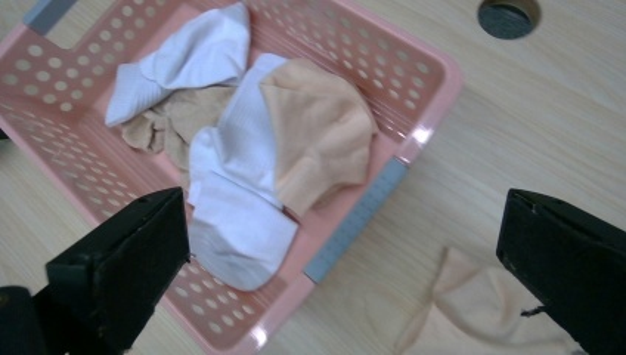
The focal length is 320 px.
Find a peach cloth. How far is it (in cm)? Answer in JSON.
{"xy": [321, 114], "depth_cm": 23.6}
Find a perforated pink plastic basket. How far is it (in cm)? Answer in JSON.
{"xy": [55, 79], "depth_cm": 27.9}
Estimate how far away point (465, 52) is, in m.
0.268
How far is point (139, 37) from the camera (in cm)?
31.3
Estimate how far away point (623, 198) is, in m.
0.225
